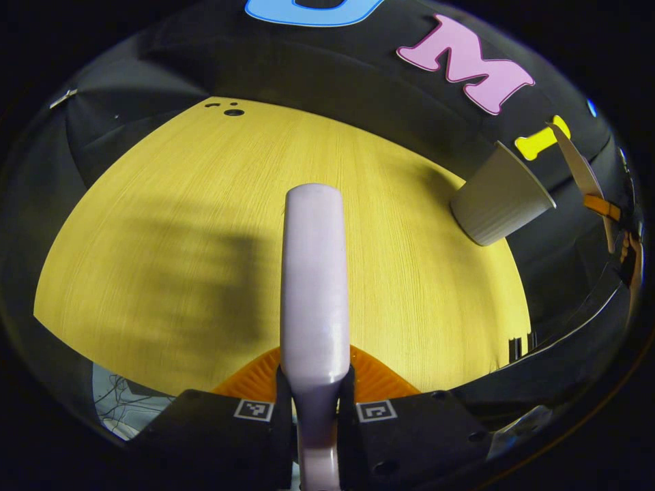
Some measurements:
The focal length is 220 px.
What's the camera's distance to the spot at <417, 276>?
The depth is 31.8 cm.
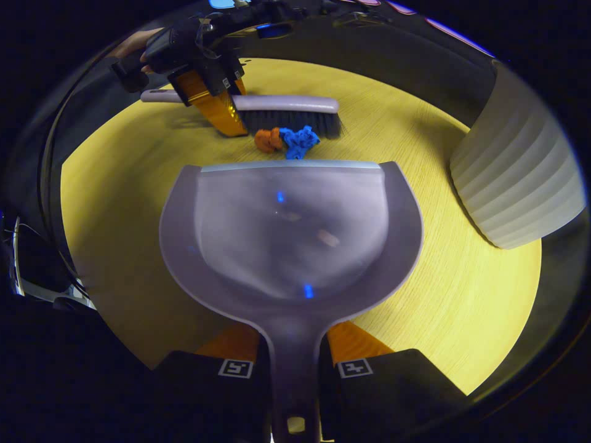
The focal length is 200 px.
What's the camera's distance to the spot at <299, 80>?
The depth is 33.2 cm.
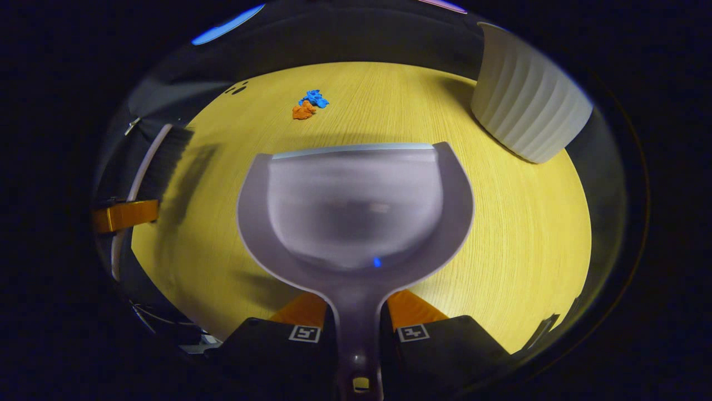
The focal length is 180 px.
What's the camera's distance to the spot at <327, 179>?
The depth is 16.4 cm.
